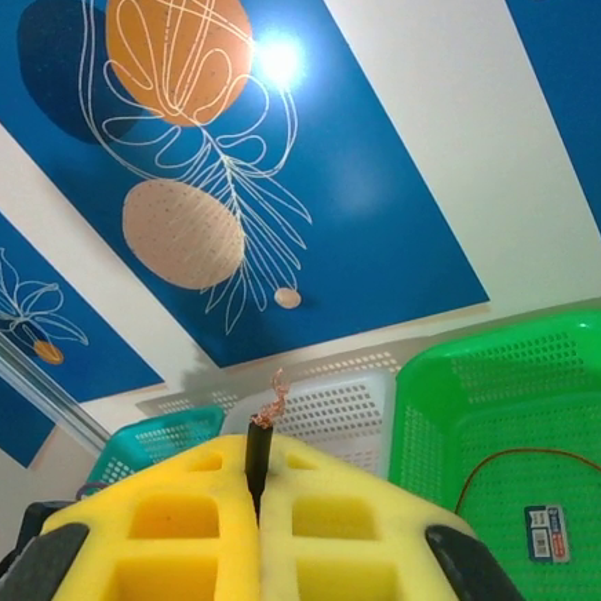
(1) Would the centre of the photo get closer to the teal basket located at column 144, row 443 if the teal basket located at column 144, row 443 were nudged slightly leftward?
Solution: no
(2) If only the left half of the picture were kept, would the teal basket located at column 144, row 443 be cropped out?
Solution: no
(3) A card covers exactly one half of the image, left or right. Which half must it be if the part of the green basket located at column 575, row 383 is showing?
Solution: left
